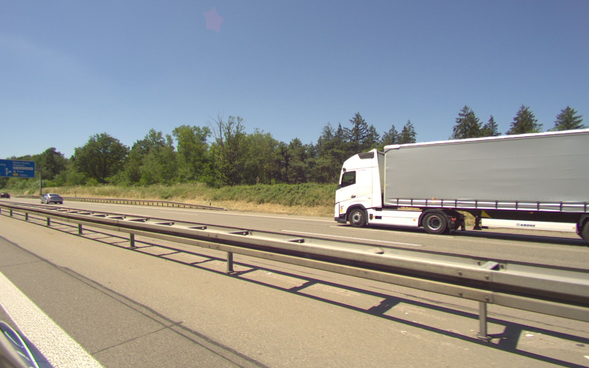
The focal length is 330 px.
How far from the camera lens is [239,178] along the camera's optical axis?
7169cm

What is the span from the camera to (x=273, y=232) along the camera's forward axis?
13282mm

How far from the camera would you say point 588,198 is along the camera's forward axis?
11351 millimetres

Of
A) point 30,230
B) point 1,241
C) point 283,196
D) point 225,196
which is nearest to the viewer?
point 1,241

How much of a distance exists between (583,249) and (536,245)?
1216 millimetres

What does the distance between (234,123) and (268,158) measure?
10285 mm

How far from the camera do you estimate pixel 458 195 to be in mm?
14100

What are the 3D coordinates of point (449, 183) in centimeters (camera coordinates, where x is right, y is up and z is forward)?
(657, 1, 1413)

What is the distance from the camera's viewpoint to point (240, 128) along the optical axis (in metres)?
71.8

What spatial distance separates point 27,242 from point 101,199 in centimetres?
5969

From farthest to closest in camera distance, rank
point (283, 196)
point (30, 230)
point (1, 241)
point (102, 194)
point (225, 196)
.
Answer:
point (102, 194)
point (225, 196)
point (283, 196)
point (30, 230)
point (1, 241)

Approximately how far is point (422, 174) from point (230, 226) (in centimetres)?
921

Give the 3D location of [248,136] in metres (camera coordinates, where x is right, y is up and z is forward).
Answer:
(-11.25, 11.02, 78.42)

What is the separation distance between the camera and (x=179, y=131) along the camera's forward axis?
68262 mm

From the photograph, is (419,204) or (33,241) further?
(419,204)

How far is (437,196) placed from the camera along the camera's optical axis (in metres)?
14.4

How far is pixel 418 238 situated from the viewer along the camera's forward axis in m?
12.0

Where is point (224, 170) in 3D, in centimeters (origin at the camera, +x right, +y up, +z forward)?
(-1445, 268, 6723)

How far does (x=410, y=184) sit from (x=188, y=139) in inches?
2572

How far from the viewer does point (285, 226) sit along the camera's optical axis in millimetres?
16331

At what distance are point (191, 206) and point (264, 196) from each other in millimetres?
9605

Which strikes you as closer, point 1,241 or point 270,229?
point 1,241

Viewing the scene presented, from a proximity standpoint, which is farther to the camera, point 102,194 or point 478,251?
point 102,194
